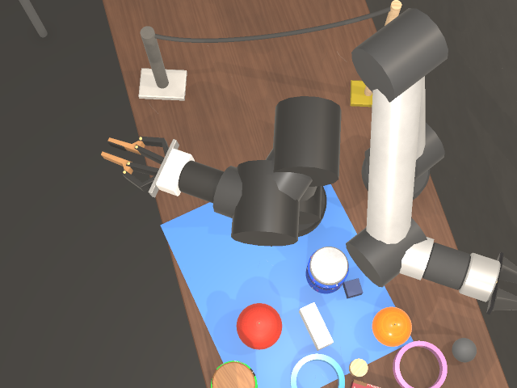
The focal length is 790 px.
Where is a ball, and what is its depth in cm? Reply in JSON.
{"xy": [464, 350], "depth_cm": 138.6}
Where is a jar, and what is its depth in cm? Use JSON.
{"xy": [327, 270], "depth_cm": 137.1}
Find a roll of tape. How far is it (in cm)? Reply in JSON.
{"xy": [430, 348], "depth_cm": 140.5}
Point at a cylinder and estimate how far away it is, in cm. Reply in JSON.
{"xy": [358, 368], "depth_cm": 139.3}
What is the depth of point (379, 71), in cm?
112.8
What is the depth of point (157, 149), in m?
1.536
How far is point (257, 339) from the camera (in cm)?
136.6
